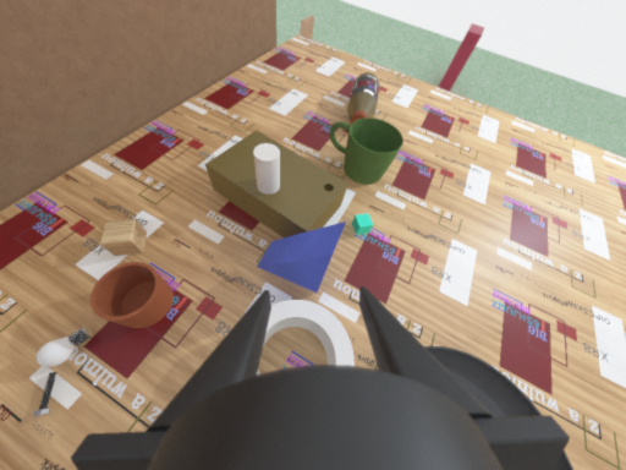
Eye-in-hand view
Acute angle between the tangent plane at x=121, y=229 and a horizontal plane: 0°
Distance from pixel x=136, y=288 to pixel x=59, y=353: 8.2cm
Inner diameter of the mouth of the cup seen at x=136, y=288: 5.3cm
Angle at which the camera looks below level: 58°
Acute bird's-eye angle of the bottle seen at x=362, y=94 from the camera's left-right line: 77°
